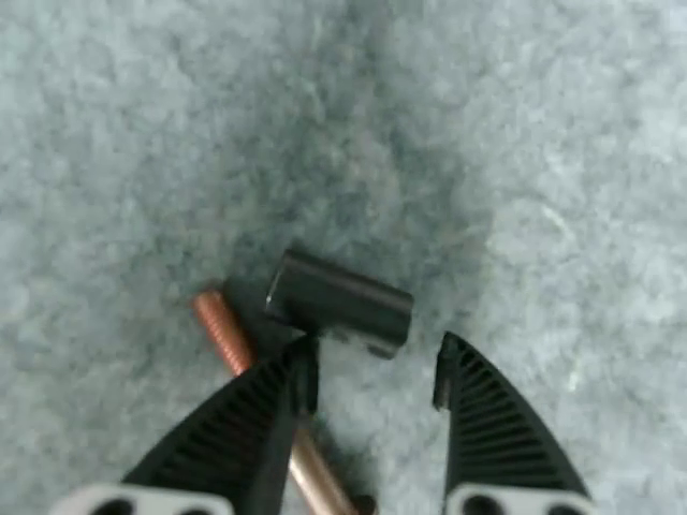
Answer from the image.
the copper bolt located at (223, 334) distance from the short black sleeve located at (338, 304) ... 2.8 centimetres
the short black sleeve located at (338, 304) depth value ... 11.6 centimetres
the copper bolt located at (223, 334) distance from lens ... 11.6 centimetres
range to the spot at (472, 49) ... 13.2 centimetres
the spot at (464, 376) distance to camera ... 10.9 centimetres
